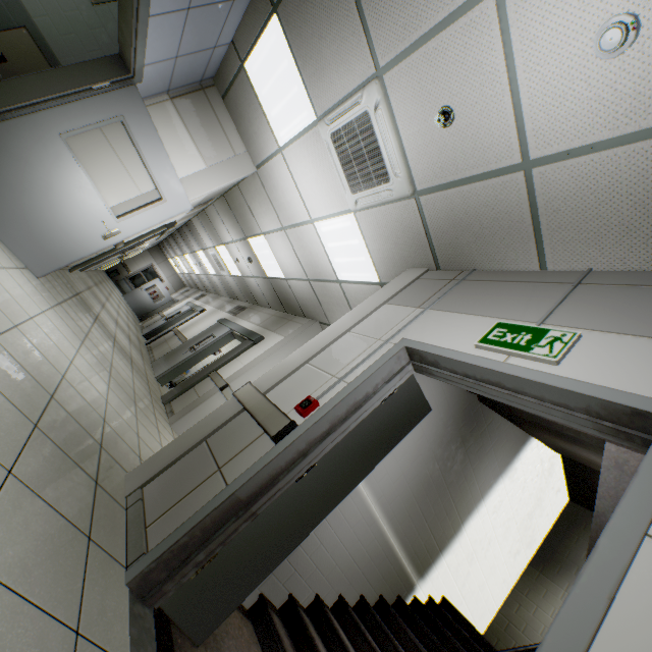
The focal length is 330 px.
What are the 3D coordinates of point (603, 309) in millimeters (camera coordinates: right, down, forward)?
(1621, -98, 1903)

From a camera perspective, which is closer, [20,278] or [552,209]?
[552,209]

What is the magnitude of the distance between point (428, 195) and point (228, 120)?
360 centimetres

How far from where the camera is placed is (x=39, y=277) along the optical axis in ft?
12.6

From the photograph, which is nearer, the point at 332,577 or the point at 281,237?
the point at 332,577

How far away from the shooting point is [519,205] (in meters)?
2.40

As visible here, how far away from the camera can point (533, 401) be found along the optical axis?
1.70m

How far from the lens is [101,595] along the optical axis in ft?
4.66

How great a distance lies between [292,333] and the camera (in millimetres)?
6727

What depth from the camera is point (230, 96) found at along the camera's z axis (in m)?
4.55

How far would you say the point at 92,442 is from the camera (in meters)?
2.34

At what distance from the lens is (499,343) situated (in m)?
1.97

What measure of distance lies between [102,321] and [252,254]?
3301mm

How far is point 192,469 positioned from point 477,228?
2.90 metres

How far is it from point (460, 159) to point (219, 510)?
2.95 metres

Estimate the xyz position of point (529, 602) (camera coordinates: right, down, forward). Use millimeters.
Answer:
(3487, 4746, 5594)

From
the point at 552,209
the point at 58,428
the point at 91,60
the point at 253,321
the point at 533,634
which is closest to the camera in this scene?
the point at 58,428

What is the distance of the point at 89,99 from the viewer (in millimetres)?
3395

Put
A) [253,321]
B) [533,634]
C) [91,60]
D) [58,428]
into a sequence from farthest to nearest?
[253,321] → [533,634] → [91,60] → [58,428]

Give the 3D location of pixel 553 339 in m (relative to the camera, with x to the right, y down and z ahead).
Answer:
(1.27, 0.08, 1.82)

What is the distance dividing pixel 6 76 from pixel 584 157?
5.59m

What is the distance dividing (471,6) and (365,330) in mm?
2256

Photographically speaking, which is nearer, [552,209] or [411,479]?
[552,209]
